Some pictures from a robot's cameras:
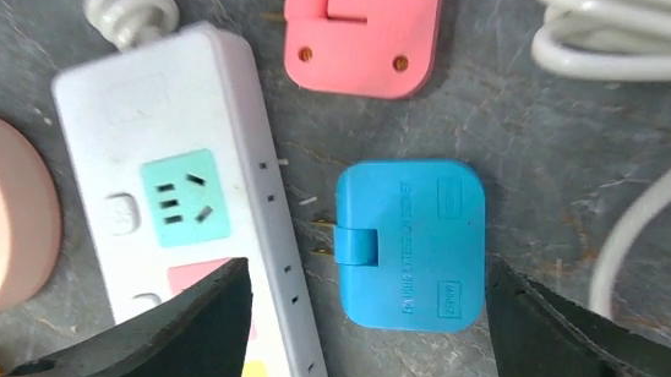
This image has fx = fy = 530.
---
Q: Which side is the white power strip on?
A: Left.
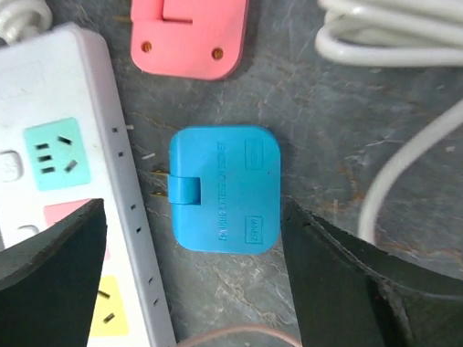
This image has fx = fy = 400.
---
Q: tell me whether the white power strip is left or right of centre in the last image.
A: Left.
